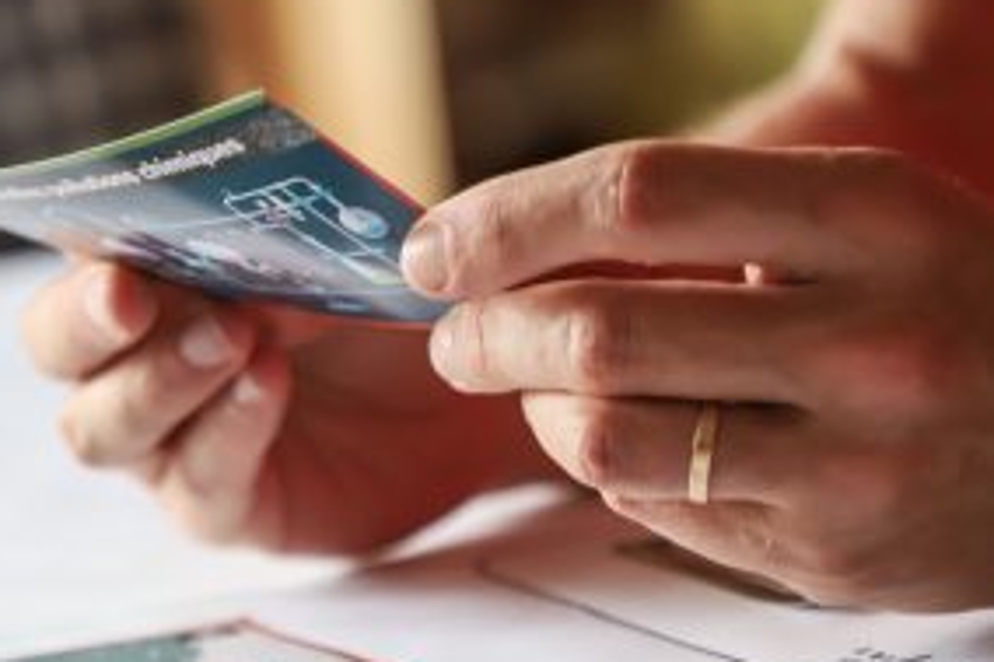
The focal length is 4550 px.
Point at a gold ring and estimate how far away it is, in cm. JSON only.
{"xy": [705, 453], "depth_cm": 88.3}
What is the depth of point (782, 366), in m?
0.868
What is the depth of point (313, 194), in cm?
89.3
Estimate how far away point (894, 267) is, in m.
0.869
